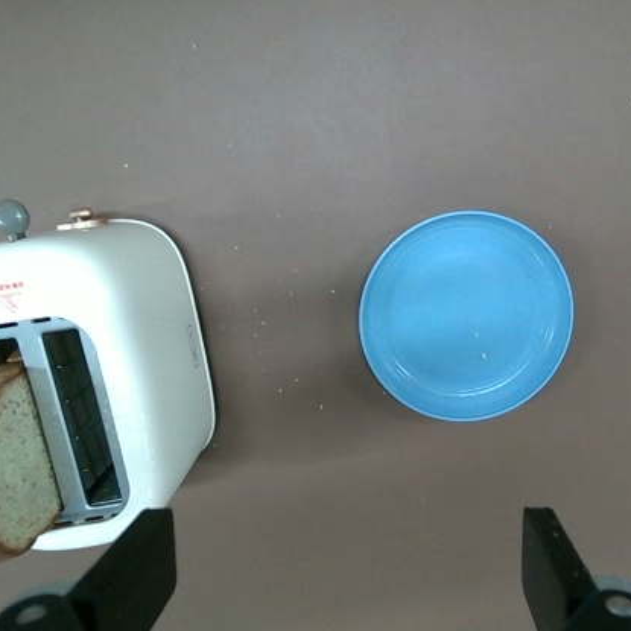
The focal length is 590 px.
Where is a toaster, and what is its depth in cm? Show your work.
Location: (90, 298)
Edge pixels: (48, 233), (106, 541)
Apparent size = √((106 − 48)² + (541 − 233)²) = 313 px
Actual size ≈ 21.9 cm
Depth = focal length × actual size / apparent size = 590 × 21.9 / 313 = 41.3 cm
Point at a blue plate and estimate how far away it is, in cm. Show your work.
Location: (466, 306)
Edge pixels: (359, 316), (572, 316)
Apparent size = 572 − 359 = 213 px
Actual size ≈ 19.9 cm
Depth = focal length × actual size / apparent size = 590 × 19.9 / 213 = 55.1 cm
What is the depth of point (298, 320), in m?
0.56
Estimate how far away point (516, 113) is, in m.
0.53
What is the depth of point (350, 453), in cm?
58.4
